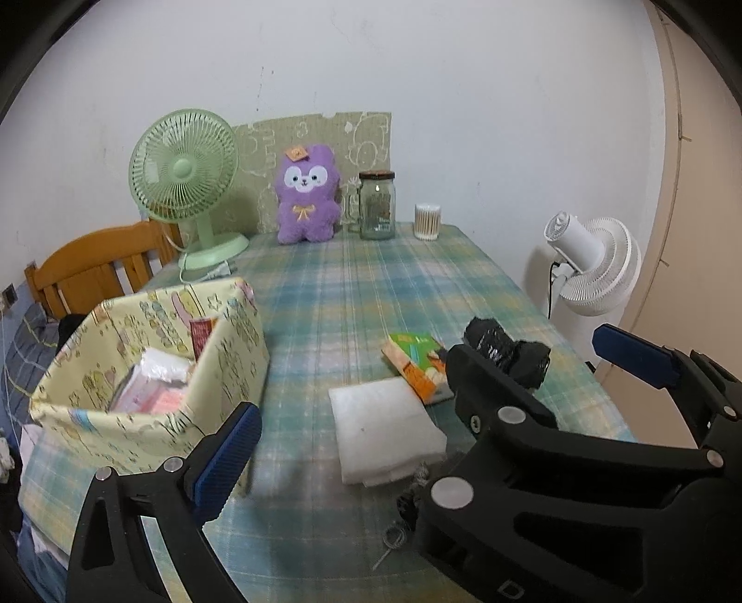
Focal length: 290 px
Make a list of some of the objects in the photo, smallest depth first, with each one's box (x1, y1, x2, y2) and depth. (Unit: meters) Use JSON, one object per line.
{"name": "red packet", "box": [190, 317, 217, 361], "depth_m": 0.189}
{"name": "white folded cloth", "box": [329, 377, 447, 487], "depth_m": 0.195}
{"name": "white plastic package", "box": [109, 348, 194, 414], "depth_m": 0.220}
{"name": "green desk fan", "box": [129, 109, 249, 270], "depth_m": 0.349}
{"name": "purple plush toy", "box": [275, 145, 341, 244], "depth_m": 0.522}
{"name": "glass mason jar", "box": [358, 170, 396, 240], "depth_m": 0.524}
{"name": "white fan", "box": [544, 212, 641, 316], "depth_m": 0.536}
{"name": "cotton swab container", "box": [414, 205, 441, 241], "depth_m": 0.565}

